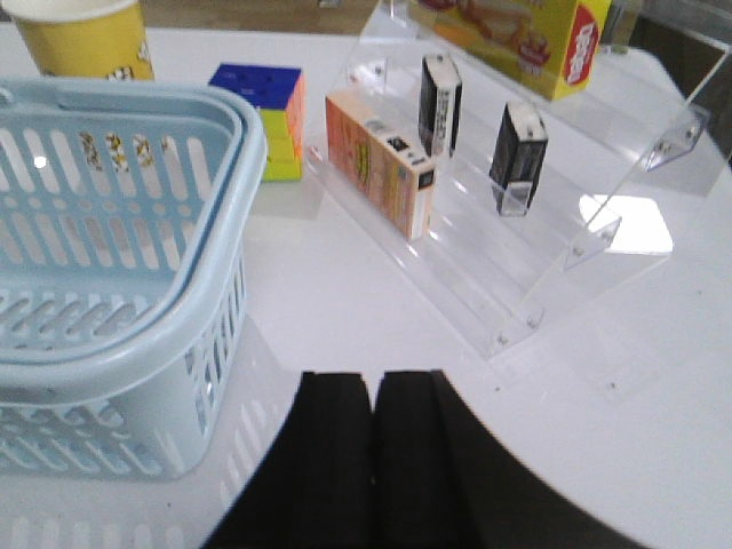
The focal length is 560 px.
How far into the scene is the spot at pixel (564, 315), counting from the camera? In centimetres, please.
47.7cm

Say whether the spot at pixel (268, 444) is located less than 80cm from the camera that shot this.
yes

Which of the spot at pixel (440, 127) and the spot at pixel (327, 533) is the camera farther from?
the spot at pixel (440, 127)

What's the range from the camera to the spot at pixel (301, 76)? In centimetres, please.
58.1cm

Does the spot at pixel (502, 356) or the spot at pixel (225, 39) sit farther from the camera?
the spot at pixel (225, 39)

